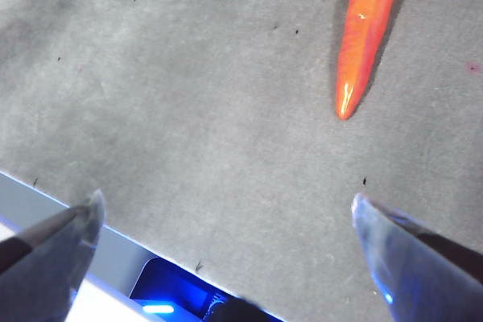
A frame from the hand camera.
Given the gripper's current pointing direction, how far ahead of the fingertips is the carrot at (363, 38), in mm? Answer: around 208 millimetres
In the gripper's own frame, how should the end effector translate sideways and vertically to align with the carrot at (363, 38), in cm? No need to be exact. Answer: right by 11 centimetres, then up by 4 centimetres
